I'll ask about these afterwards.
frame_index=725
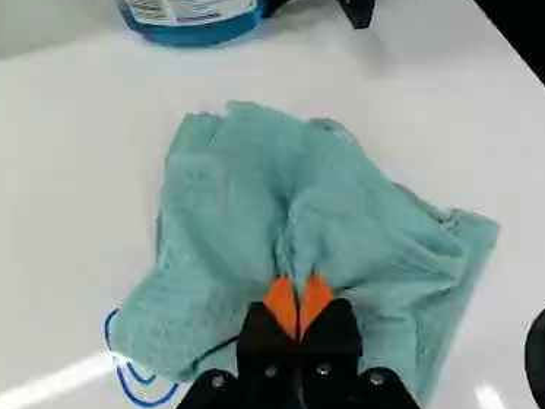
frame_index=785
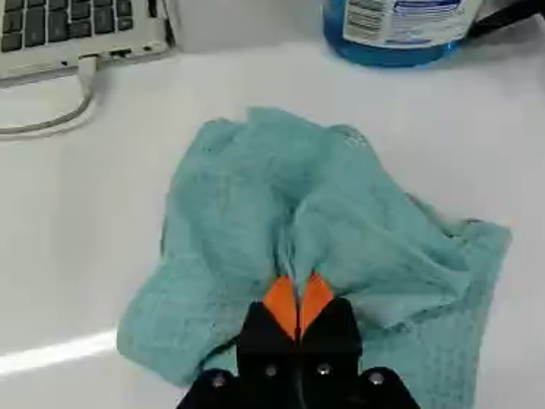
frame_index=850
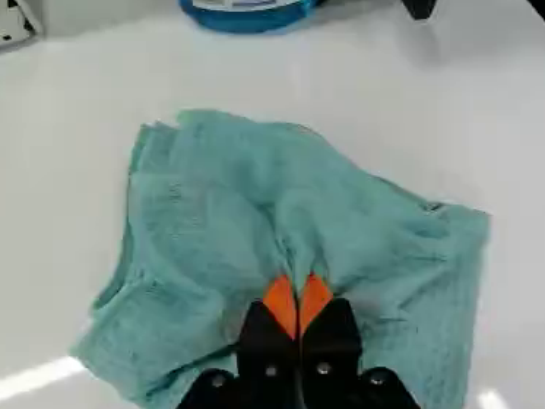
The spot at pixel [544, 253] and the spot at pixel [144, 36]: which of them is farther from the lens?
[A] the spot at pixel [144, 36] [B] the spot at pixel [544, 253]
[A]

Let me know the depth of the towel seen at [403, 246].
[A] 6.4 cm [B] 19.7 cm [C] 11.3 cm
[B]

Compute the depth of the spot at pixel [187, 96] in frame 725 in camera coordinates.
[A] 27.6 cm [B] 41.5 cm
[A]

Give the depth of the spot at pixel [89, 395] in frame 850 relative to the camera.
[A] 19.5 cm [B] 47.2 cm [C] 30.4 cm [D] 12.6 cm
[A]

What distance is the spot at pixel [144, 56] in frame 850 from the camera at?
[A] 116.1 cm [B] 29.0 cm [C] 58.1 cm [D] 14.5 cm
[B]

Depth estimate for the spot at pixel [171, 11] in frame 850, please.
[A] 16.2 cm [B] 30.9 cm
[B]

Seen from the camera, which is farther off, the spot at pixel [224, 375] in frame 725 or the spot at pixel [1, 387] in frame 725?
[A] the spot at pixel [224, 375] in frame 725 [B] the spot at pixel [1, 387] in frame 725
[B]

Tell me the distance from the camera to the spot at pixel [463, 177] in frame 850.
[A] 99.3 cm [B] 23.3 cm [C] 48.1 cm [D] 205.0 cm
[B]

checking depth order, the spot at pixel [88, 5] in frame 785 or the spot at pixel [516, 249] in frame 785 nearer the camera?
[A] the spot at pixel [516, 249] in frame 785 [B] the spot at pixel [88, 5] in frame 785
[A]

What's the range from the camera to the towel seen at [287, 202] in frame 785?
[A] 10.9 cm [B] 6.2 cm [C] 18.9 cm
[C]

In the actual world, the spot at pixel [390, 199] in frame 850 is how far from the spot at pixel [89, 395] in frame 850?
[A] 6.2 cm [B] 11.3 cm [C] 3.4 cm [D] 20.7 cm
[D]

